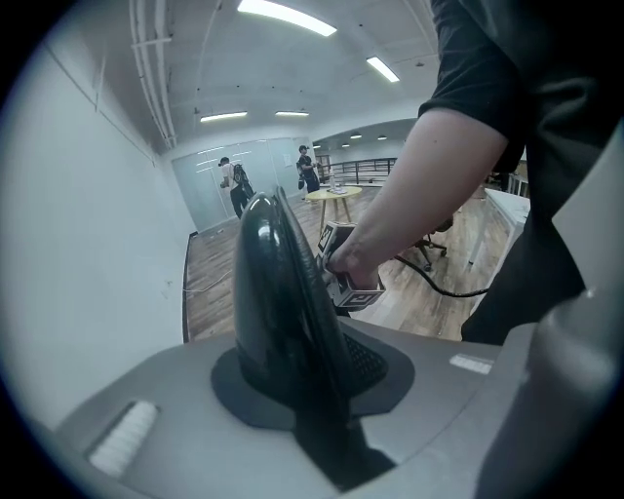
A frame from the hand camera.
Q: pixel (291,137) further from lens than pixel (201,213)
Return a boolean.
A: true
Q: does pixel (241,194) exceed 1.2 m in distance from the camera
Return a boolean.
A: true
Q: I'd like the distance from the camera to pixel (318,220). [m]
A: Around 2.81 m.
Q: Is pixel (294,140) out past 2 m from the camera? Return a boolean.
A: true
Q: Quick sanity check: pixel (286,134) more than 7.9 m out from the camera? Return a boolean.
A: false
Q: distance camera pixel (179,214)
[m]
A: It's roughly 3.13 m from the lens.
